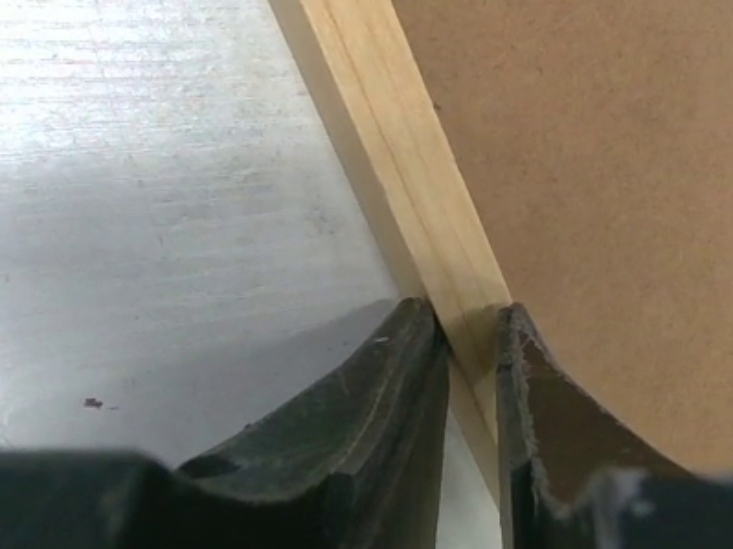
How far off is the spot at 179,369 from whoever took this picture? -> 14.6 cm
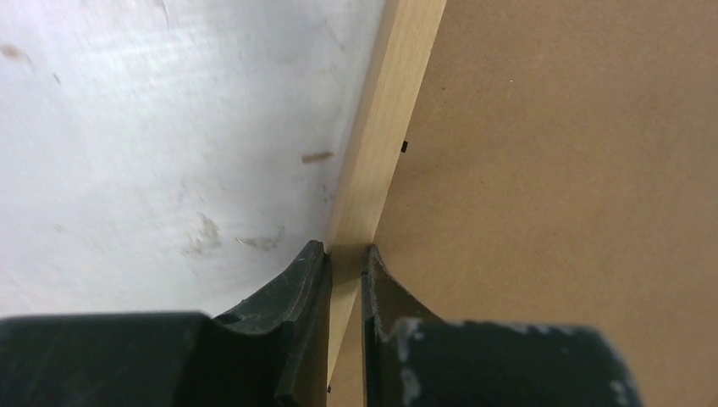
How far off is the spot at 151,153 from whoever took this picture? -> 12.6 cm
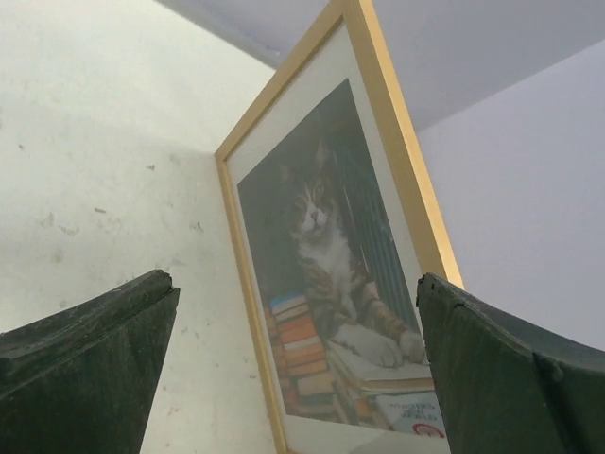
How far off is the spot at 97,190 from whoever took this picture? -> 46.2 cm
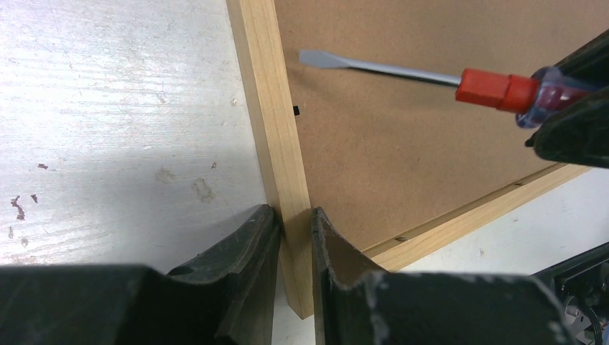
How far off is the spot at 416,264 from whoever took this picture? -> 20.7 cm
